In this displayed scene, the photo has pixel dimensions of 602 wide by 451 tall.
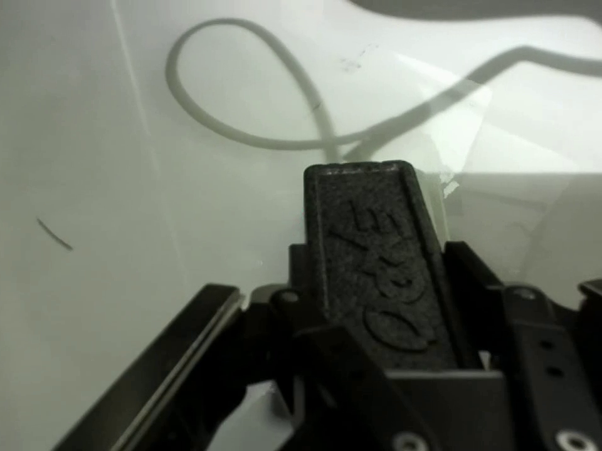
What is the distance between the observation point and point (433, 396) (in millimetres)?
90

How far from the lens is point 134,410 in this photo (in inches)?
3.18

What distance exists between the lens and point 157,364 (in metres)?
0.09

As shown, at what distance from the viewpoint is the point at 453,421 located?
0.08 m

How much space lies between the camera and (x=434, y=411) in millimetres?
86
